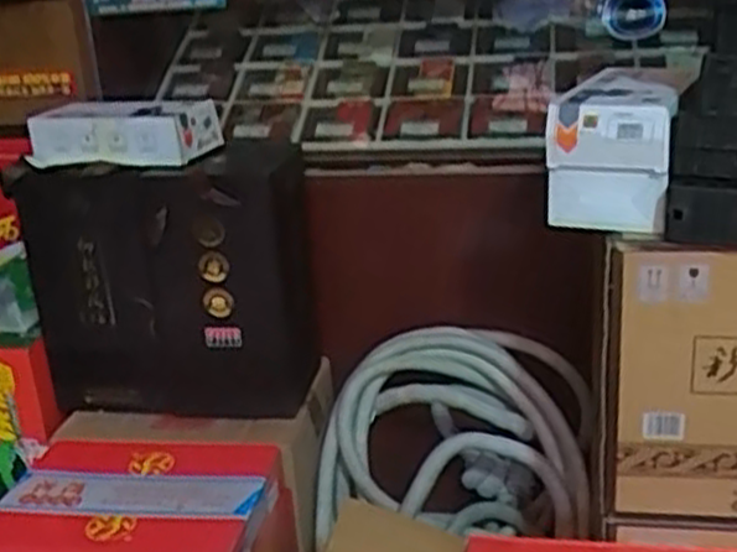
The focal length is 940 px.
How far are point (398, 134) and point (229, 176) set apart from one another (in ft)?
0.863

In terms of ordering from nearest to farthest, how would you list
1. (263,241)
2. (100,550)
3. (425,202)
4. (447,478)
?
(100,550)
(263,241)
(425,202)
(447,478)

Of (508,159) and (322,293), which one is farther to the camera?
(322,293)

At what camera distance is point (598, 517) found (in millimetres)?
1029

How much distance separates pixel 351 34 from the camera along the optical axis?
56.52 inches

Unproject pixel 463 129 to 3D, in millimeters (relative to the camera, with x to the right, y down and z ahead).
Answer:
(134, -206, 1313)

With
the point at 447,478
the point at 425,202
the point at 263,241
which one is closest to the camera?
the point at 263,241

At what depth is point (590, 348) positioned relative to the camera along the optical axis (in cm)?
133.3

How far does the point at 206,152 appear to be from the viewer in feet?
4.098

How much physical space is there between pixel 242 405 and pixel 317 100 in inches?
18.07

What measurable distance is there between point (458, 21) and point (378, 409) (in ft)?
1.970

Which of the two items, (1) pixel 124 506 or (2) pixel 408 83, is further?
(2) pixel 408 83

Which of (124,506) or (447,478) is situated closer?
(124,506)

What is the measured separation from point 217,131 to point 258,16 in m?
0.326

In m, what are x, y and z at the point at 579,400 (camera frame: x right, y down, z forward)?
(0.305, 0.180, 1.356)

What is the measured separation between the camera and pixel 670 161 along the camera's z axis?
2.859ft

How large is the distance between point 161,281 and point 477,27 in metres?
0.603

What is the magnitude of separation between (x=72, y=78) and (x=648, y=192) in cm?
87.0

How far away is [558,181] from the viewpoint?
0.939 meters

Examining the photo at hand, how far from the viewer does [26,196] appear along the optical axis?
1.238m

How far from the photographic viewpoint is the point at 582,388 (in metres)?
1.354

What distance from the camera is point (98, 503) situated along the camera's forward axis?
44.34 inches

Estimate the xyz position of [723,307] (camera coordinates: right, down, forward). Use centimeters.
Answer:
(34.6, 3.1, 90.8)
